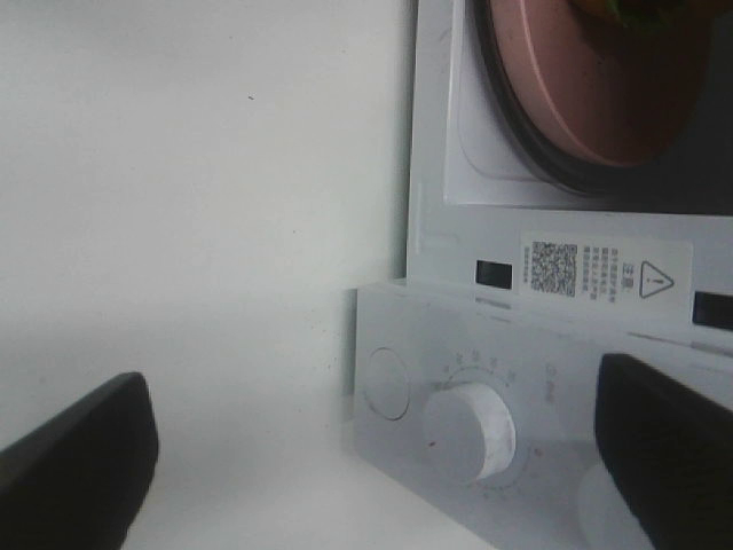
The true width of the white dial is 3.8 cm.
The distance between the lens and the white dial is 22.3 cm.
